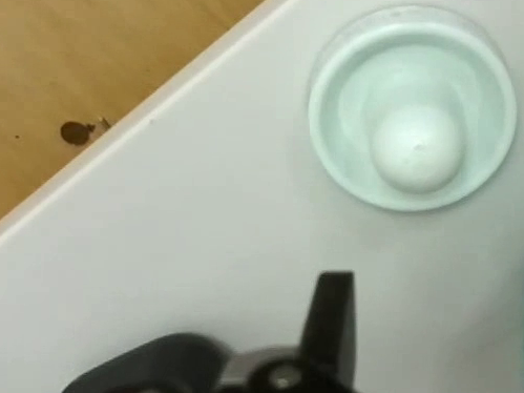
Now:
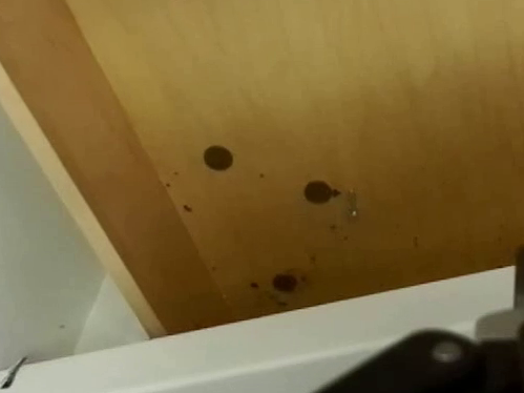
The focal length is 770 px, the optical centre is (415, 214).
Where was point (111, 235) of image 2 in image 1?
out of view
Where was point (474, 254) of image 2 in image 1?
hidden
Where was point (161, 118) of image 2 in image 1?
out of view
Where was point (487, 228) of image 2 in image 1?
hidden
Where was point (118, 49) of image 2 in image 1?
out of view
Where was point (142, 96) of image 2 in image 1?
out of view
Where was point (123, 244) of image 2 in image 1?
out of view
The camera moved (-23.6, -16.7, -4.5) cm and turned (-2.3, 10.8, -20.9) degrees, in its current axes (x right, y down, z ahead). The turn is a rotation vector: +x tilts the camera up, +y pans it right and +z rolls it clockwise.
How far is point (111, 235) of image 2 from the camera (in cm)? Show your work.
Match in image 1: out of view, so can't triangulate
Depth by eye ≈ 45.5 cm
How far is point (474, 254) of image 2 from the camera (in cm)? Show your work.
Match in image 1: hidden, so can't triangulate
Depth by eye ≈ 58.6 cm
